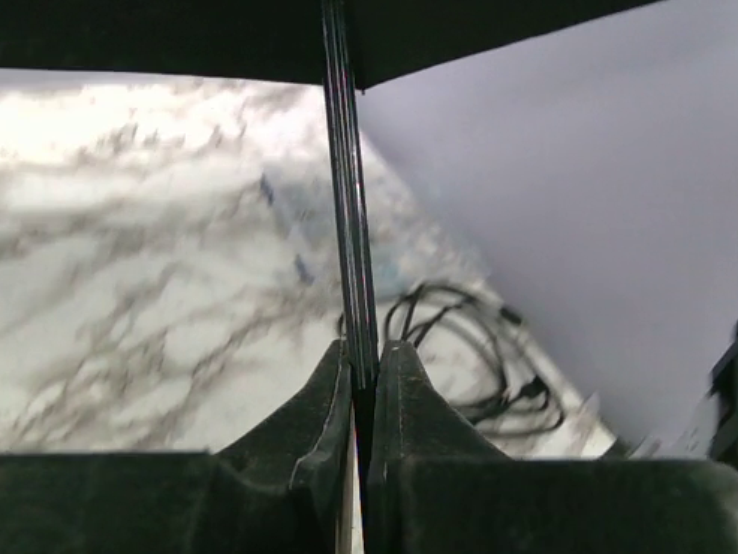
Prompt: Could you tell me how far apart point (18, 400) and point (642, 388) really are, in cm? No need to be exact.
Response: Estimated: 67 cm.

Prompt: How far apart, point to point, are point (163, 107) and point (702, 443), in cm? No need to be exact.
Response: Somewhere around 71 cm.

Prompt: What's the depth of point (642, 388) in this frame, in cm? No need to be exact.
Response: 71 cm.

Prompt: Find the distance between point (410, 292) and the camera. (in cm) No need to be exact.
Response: About 72 cm.

